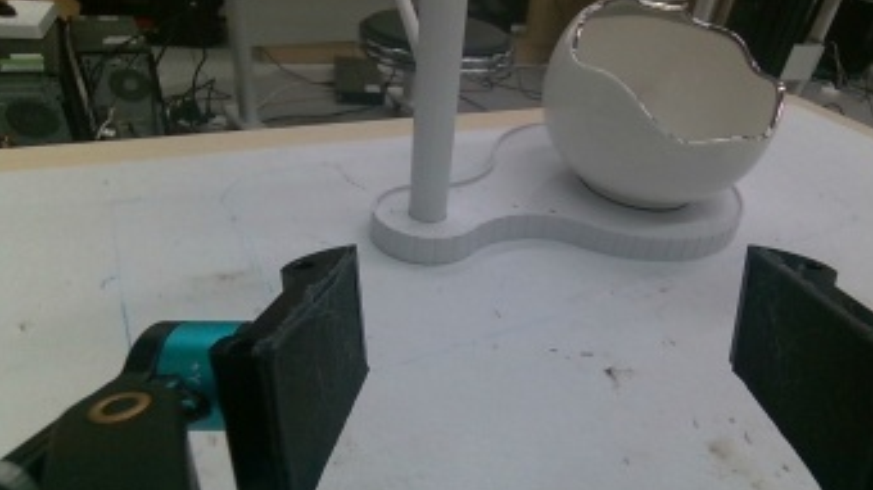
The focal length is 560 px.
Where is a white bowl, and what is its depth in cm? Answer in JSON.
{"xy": [661, 98], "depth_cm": 37.3}
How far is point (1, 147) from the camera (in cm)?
113.8
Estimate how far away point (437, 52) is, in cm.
24.5
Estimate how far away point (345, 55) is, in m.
2.286
